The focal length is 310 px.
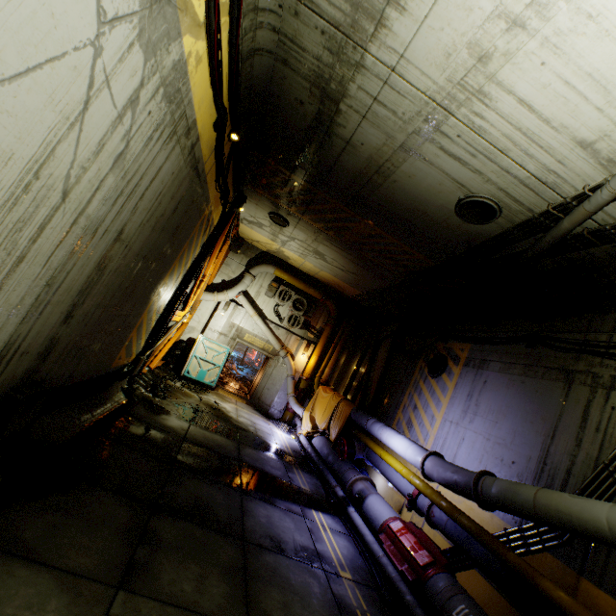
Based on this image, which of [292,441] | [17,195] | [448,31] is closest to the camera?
[17,195]

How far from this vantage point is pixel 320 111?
569 cm

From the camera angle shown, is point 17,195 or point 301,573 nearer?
point 17,195

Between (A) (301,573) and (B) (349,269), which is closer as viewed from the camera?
(A) (301,573)

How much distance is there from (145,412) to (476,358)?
8994 mm

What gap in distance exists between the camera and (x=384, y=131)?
545 centimetres

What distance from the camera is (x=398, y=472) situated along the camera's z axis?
7.55m

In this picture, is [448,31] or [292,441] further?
[292,441]

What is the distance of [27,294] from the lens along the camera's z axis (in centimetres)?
304

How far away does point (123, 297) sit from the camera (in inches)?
213

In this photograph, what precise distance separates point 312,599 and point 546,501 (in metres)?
3.61

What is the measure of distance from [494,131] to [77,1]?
497 cm

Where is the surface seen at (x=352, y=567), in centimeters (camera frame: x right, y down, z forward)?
(83, 480, 570)

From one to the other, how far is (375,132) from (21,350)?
610 centimetres

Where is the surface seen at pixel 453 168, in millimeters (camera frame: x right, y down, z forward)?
(2602, -2482, 5496)

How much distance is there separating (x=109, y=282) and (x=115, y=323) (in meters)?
1.44

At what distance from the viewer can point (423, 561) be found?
18.4ft

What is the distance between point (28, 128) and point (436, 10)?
4294mm

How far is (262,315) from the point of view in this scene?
51.4 feet

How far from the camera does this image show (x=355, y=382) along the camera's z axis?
14609 mm

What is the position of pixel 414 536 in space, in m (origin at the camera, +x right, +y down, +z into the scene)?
(2.15, 4.62, 6.23)

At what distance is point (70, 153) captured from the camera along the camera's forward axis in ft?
8.69

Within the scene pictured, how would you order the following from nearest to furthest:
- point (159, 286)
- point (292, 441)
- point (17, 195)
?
1. point (17, 195)
2. point (159, 286)
3. point (292, 441)
